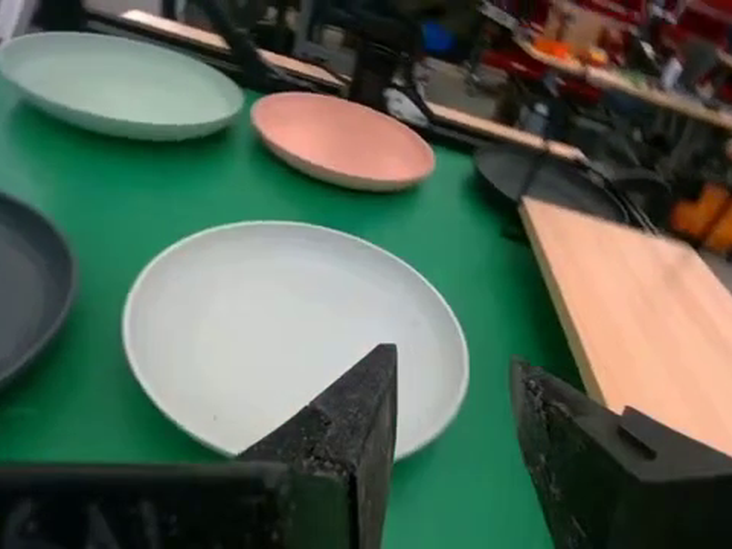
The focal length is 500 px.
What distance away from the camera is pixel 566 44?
2.669 meters

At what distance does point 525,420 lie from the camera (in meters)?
0.091

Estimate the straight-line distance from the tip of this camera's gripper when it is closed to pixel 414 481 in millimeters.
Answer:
159

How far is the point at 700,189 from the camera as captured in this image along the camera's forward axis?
255.9cm

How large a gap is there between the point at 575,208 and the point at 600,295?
9.83 inches

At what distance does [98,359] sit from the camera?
252mm

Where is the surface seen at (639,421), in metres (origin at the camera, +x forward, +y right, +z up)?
(0.067, 0.039, -0.021)

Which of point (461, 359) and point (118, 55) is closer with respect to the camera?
point (461, 359)

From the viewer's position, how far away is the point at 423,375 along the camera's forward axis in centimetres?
28.6

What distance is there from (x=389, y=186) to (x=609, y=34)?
9.765ft

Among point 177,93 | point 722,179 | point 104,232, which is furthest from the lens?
point 722,179

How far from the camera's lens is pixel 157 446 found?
0.225 metres

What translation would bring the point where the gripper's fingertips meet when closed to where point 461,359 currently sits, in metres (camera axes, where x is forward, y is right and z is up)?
(0.175, 0.038, -0.030)

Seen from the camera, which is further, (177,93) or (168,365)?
(177,93)

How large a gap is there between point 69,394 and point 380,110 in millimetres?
488

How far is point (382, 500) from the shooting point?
0.084 meters

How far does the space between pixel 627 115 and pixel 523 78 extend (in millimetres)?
893

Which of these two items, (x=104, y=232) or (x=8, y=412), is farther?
(x=104, y=232)

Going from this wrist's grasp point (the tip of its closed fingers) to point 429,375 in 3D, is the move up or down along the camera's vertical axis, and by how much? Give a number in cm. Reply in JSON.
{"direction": "down", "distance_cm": 4.0}

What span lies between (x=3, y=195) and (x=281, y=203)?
0.181 meters

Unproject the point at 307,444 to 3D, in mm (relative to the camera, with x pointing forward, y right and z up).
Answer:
(64, -7, -22)

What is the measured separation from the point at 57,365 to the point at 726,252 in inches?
129.27

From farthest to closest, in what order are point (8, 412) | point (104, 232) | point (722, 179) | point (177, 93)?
point (722, 179), point (177, 93), point (104, 232), point (8, 412)

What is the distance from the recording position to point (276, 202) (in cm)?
41.0

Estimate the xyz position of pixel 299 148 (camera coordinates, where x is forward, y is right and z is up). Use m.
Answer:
(0.491, -0.064, 0.124)

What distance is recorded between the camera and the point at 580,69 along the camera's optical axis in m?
2.504

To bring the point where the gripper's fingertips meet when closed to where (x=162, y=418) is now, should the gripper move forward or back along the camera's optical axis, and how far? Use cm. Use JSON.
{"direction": "forward", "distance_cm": 12.8}
